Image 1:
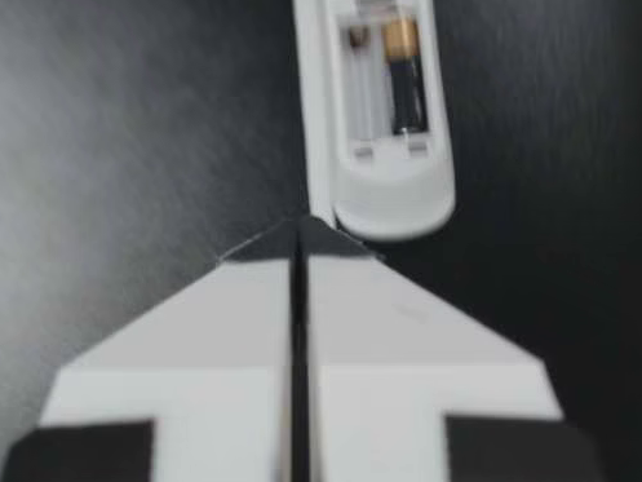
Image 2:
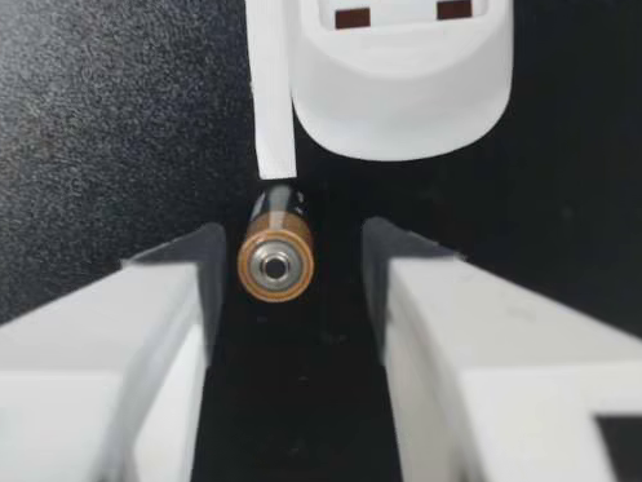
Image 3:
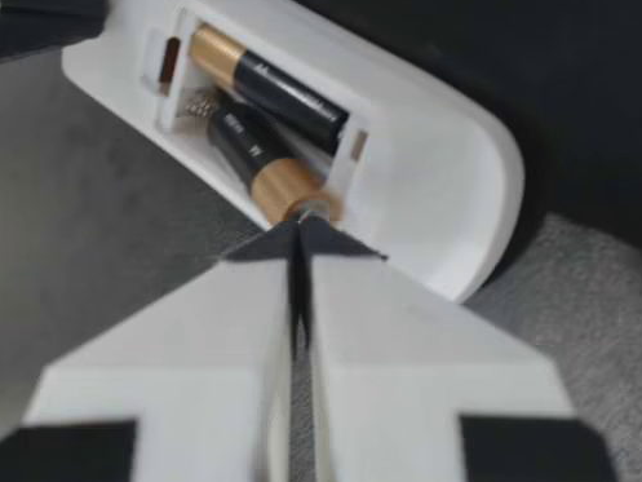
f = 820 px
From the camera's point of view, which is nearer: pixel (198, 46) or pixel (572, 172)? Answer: pixel (572, 172)
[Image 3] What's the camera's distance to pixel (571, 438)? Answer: approximately 2.4 in
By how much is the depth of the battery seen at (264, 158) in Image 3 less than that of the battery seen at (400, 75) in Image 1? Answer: 5.2 in
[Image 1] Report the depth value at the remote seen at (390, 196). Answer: approximately 12.3 in
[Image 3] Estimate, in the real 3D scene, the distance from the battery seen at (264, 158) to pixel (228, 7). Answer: approximately 1.4 in
